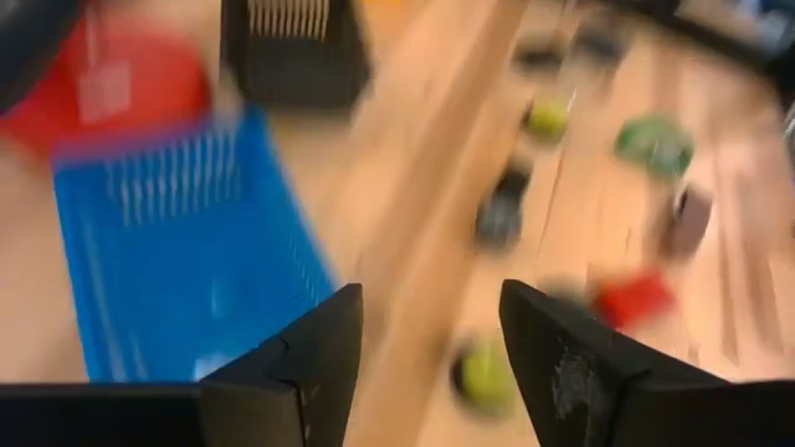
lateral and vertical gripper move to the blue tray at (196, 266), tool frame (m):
0.137 to the left, 0.052 down
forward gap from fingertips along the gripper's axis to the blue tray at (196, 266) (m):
0.129
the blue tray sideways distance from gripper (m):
0.137 to the left
